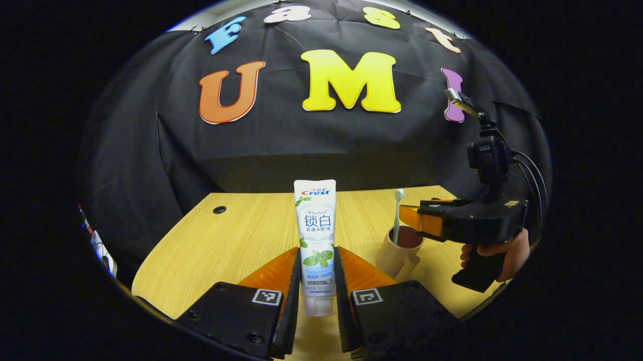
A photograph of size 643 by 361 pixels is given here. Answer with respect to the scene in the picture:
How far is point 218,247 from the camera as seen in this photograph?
0.302 m

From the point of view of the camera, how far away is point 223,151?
20.36 inches

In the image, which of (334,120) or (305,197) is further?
(334,120)

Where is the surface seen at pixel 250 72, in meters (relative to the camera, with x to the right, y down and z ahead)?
(-0.265, -0.469, 0.419)

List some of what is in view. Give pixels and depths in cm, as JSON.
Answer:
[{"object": "desk", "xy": [236, 230], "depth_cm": 37.4}]

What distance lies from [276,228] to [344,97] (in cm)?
52.1

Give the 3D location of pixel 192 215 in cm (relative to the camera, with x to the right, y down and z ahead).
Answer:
(-44.6, 13.0, 40.8)

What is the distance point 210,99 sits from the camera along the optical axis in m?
0.433

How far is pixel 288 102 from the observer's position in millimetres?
477

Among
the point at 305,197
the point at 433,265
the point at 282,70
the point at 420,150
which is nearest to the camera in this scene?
the point at 305,197

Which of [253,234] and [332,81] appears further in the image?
[332,81]

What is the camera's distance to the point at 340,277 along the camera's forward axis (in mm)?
90

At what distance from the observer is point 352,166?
57.5 cm

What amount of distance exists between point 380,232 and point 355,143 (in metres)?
0.345

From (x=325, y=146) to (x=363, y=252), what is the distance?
39.8 centimetres

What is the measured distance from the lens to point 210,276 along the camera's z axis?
217 mm

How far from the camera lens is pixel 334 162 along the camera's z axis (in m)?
0.565

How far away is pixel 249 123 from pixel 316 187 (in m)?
0.503
